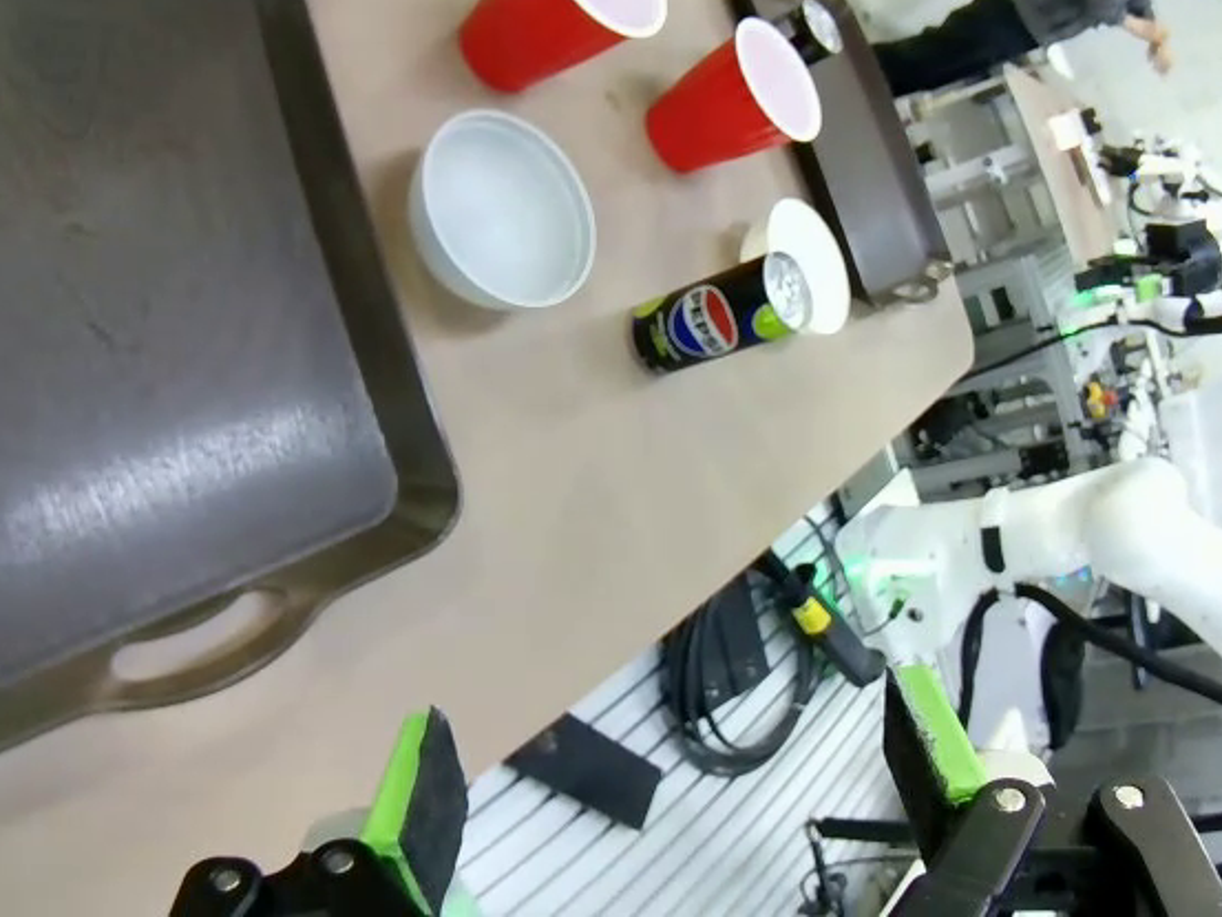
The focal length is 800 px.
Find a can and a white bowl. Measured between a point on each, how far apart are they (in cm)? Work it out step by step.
Can: pixel (752, 303), depth ≈ 46.0 cm
White bowl: pixel (502, 211), depth ≈ 46.0 cm
Gap in the image plane ≈ 15.6 cm
Depth gap = 46.0 - 46.0 = 0.0 cm
Straight-line distance = √(gap in the image plane² + depth gap²) = √(15.6² + 0.0²) = 15.6 cm
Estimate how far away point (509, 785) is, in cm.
54.0
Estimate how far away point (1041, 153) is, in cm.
173.0
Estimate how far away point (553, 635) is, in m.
0.431
